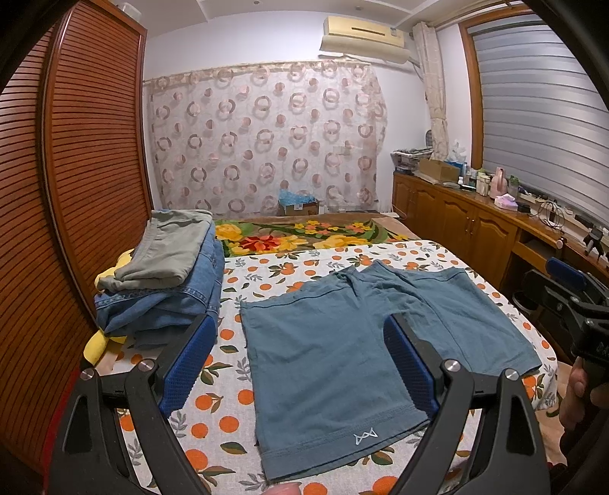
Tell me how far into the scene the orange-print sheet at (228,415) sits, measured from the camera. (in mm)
Looks like 198 mm.

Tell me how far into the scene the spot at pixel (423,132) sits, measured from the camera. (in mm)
Looks like 1941 mm.

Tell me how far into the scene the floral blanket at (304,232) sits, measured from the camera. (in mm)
Looks like 1338 mm.

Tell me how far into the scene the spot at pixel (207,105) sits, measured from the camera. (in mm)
Looks like 1645 mm.

